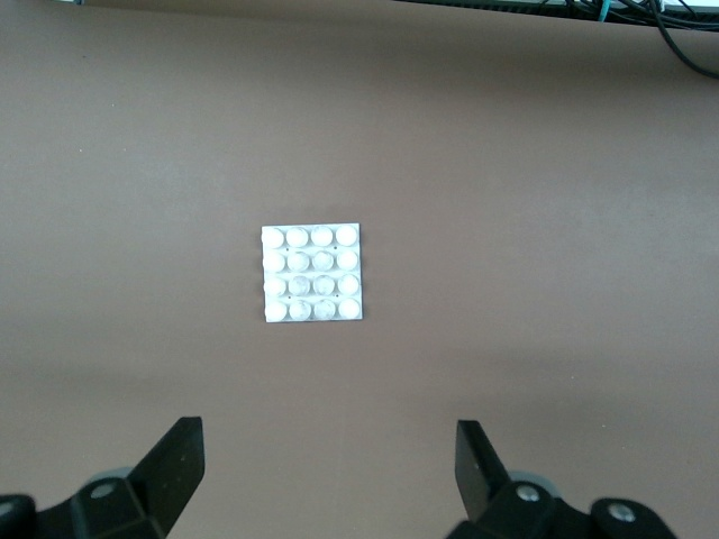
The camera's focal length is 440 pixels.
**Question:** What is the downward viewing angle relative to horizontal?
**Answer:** 88°

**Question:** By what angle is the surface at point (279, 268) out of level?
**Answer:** 4°

